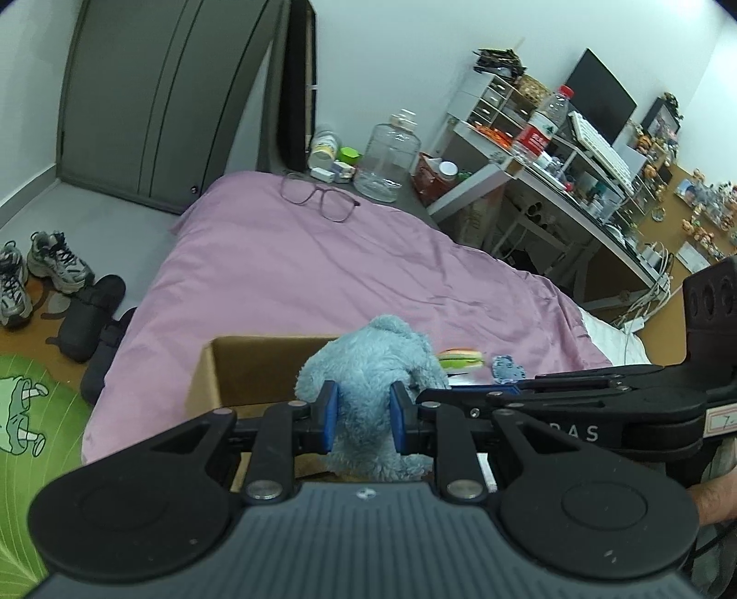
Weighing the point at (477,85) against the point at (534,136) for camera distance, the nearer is the point at (534,136).
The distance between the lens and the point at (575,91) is 84.8 cm.
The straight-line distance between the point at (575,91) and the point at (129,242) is 161.2 cm.
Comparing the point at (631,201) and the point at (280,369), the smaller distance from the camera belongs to the point at (280,369).
